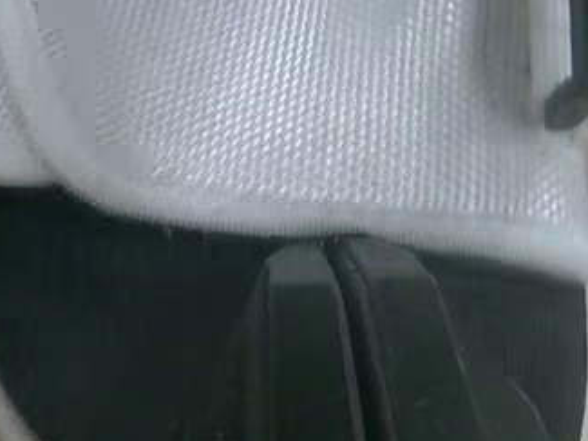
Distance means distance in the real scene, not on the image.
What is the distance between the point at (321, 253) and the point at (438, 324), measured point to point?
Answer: ~2.5 centimetres
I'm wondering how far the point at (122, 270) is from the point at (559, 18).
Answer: ~7.0 centimetres
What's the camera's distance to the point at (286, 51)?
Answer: ~10.8 centimetres
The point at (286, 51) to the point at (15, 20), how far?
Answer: ~4.1 centimetres
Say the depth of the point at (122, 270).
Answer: ~9.8 centimetres
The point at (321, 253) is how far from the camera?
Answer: ~9.2 centimetres
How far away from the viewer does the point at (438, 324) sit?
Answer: ~7.0 centimetres
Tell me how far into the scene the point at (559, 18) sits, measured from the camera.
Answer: ~10.0 centimetres
